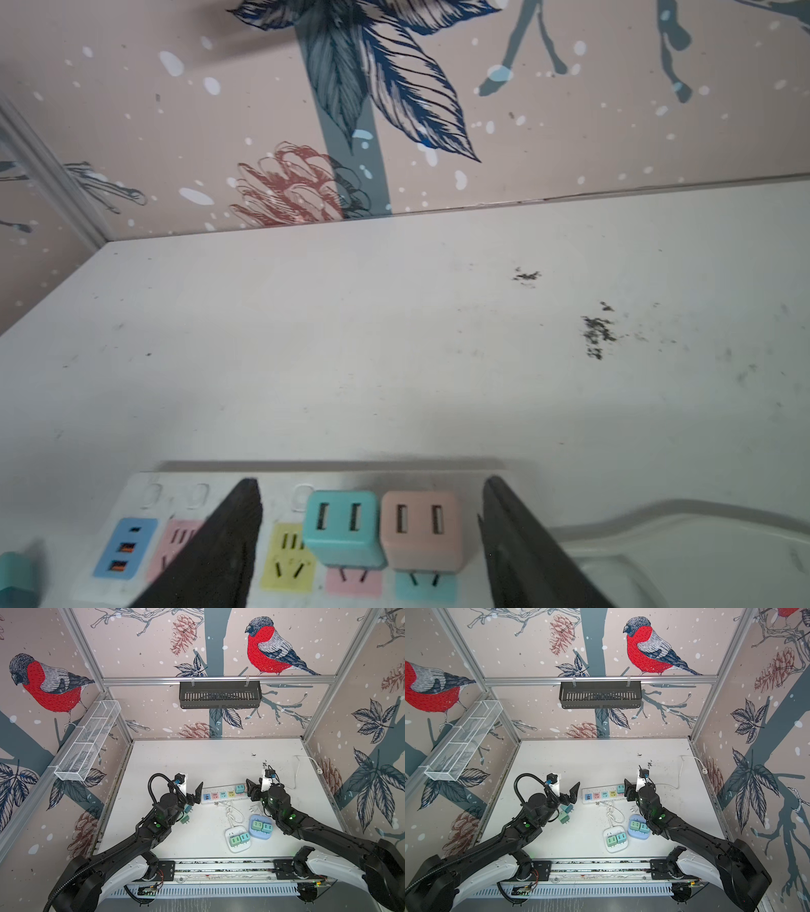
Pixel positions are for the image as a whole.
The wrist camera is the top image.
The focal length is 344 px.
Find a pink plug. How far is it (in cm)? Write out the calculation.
Pixel: (421, 530)
Edge pixels: (379, 533), (462, 533)
Apparent size = 462 - 379 = 83 px
True size ≈ 4.1 cm
Depth = focal length × true size / apparent size = 344 × 4.1 / 83 = 17.0 cm
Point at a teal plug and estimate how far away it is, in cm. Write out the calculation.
Pixel: (342, 526)
Edge pixels: (302, 529), (377, 530)
Apparent size = √((377 - 302)² + (530 - 529)²) = 75 px
True size ≈ 4.1 cm
Depth = focal length × true size / apparent size = 344 × 4.1 / 75 = 18.8 cm
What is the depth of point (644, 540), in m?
0.20
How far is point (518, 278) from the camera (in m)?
0.38
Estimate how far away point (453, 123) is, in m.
0.48
